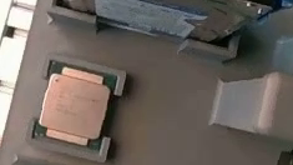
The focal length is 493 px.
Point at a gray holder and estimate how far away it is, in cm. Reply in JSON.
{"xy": [166, 145], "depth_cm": 35.2}
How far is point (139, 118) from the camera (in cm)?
35.2
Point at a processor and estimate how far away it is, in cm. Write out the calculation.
Location: (75, 105)
Edge pixels: (66, 140), (82, 74)
Size in the image = √((82 − 66)² + (140 − 74)²) = 68 px
Physical size ≈ 4.6 cm
Distance from the camera = focal length × physical size / size in the image = 493 × 4.6 / 68 = 33.3 cm
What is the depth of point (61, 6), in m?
0.325
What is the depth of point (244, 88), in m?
0.288
